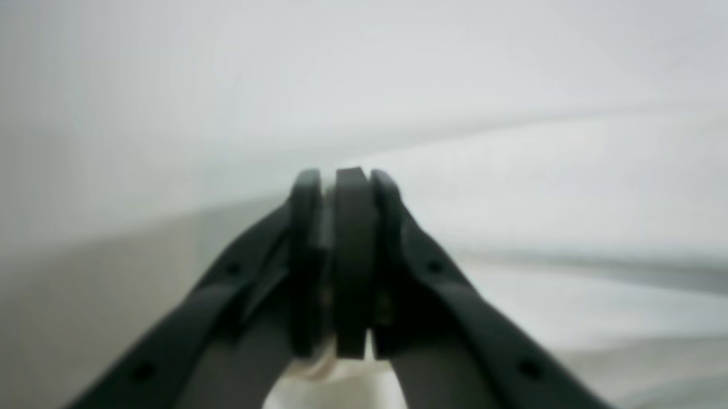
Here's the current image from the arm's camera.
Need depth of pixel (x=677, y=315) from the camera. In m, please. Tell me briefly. 0.170 m.
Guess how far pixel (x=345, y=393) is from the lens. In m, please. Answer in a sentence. The camera is 0.172 m from pixel (x=345, y=393).
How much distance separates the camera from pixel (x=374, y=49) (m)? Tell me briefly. Looks like 0.204 m.
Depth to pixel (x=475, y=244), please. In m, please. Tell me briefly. Depth: 0.181 m.
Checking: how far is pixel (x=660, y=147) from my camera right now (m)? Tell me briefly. Maybe 0.180 m.
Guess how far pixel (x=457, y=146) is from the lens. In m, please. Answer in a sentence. It's roughly 0.189 m from the lens.
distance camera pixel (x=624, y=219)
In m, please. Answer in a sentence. The depth is 0.175 m.
